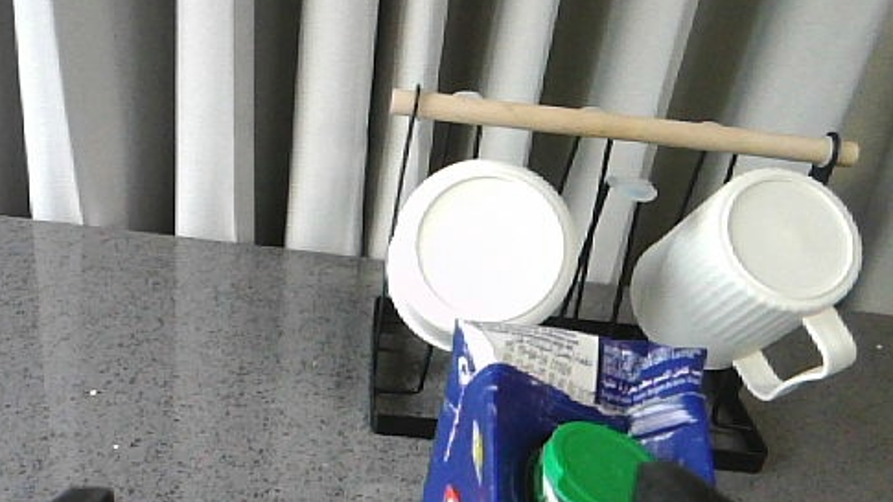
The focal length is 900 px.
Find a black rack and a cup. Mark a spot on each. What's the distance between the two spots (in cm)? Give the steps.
Black rack: at (400, 357), depth ≈ 56.1 cm
Cup: at (755, 265), depth ≈ 42.2 cm
Gap across the image ≈ 17.1 cm
Depth gap = 56.1 - 42.2 = 13.9 cm
Total distance = sqrt(gap across the image^2 + depth gap^2) = sqrt(17.1^2 + 13.9^2) = 22.0 cm
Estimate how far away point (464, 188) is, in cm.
41.7
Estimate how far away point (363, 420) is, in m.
0.513
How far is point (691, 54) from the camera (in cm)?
61.7
